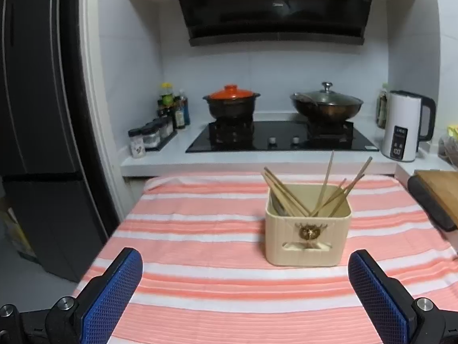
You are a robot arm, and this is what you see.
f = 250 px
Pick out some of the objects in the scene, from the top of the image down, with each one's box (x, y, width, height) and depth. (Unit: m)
sauce bottle: [161, 82, 13, 25]; 1.165 m
black pot with orange lid: [204, 84, 56, 36]; 0.967 m
white electric kettle: [381, 91, 55, 71]; 0.721 m
spice jar: [161, 115, 13, 22]; 1.094 m
black gas stove: [186, 120, 193, 33]; 1.020 m
spice jar: [141, 122, 20, 26]; 0.944 m
spice jar: [128, 128, 17, 30]; 0.896 m
wooden chopstick: [262, 172, 43, 44]; 0.519 m
beige plastic basket: [265, 184, 87, 83]; 0.446 m

